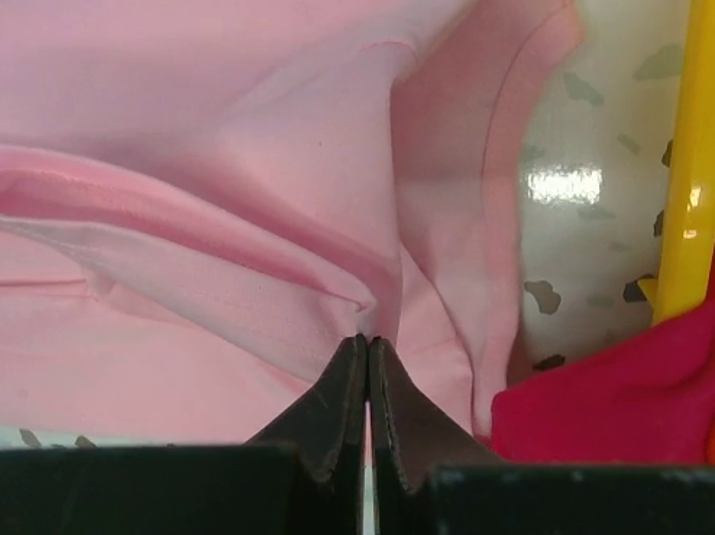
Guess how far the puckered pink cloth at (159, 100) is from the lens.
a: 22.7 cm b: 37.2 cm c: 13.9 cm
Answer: a
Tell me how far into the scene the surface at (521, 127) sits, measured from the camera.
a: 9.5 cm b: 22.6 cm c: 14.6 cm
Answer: b
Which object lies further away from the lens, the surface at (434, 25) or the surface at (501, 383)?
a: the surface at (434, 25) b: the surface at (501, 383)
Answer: b
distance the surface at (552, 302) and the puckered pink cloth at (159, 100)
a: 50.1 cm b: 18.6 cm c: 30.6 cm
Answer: b
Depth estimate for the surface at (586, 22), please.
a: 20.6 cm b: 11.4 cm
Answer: a
